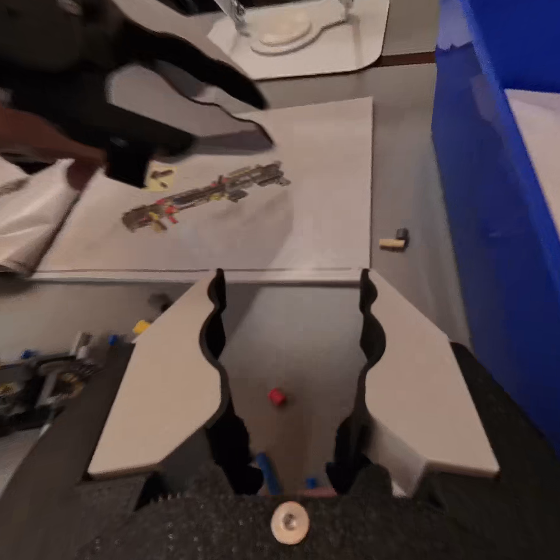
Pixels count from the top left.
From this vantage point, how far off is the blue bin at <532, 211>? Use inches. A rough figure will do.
around 3in

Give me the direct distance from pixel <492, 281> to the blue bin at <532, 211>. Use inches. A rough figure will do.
around 2in

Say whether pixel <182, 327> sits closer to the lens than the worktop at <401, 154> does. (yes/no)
yes

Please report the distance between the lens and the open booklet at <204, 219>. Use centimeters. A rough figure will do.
around 26cm

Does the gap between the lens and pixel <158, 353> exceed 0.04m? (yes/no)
yes

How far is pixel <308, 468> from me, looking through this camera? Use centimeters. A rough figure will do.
around 15cm

